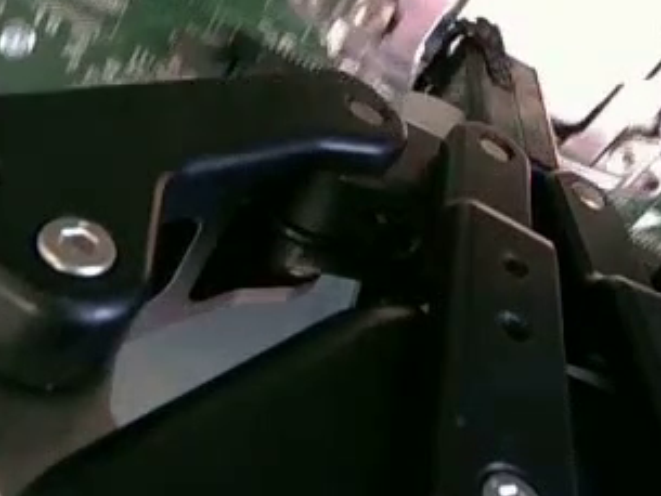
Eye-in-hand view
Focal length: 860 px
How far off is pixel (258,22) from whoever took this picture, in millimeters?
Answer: 191
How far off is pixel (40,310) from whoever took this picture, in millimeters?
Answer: 72
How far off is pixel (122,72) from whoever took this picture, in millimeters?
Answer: 204
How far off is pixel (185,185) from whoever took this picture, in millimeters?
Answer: 92
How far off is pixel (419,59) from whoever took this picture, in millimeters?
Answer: 185
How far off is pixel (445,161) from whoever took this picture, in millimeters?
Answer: 115
